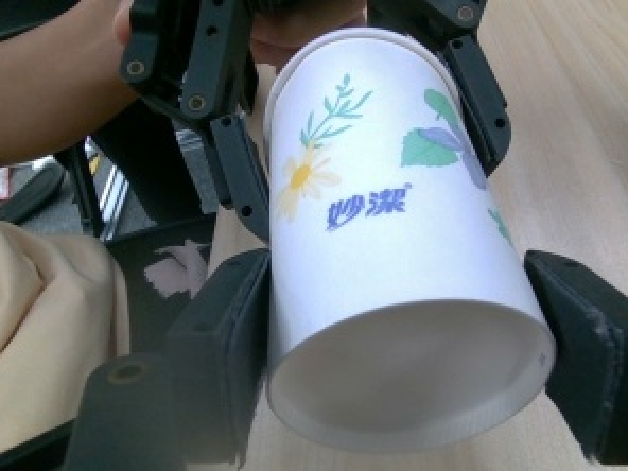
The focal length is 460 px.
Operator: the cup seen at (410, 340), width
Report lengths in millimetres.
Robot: approx. 44 millimetres
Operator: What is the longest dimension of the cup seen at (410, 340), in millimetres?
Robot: approx. 95 millimetres
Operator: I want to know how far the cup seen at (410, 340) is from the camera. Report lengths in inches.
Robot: approx. 3.0 inches
